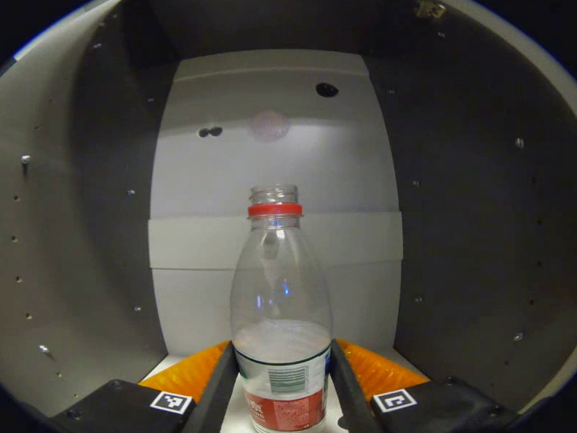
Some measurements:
Which is further into the scene, the pale back panel at [274, 171] or the spot at pixel [223, 390]?
Answer:
The pale back panel at [274, 171]
Which is further into the scene, the spot at pixel [294, 371] or the spot at pixel [402, 169]?
Answer:
The spot at pixel [402, 169]
Which is further into the scene, the spot at pixel [380, 276] or the spot at pixel [256, 391]?
Answer:
The spot at pixel [380, 276]
I want to know how far the spot at pixel [369, 152] is from the pale back panel at [274, 171]. Roughly is fine. Don't use digits.
Answer:
One hundred forty-five millimetres
What's the distance from my viewpoint to the spot at pixel [239, 154]? Roughly is fine. Don't use digits.
Answer:
Three hundred nine millimetres
Give me the range from the camera to the spot at pixel [369, 152]. Roughly is fine. Don't use digits.
Answer:
Three hundred nineteen millimetres
